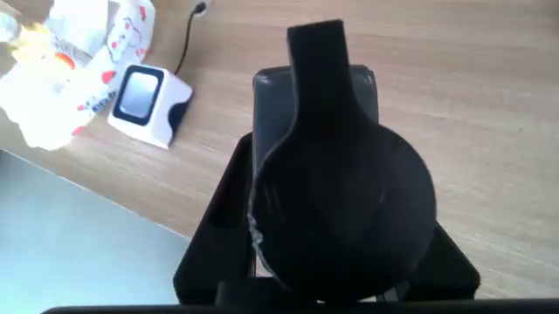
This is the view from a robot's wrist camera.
Q1. Distance from the surface at [487, 292] to the surface at [173, 48]? Round it.
A1. Approximately 53 cm

Q2. Distance from the surface at [207, 38] to the surface at [371, 39]? Round it.
A2. Approximately 26 cm

Q3. Distance from the surface at [209, 169] to the surface at [533, 152]? Round it.
A3. Approximately 39 cm

Q4. in the picture how much farther away the surface at [173, 48] is than the surface at [371, 39]
Round it.
A4. Approximately 6 cm

Q5. Depth of the surface at [533, 152] from the viewer? Round it.
A5. Approximately 32 cm

Q6. Is the distance from the camera to the surface at [209, 169] greater than the distance to the surface at [207, 38]?
A6. No

Q7. Estimate depth: the surface at [500, 150]. Round it.
A7. Approximately 32 cm

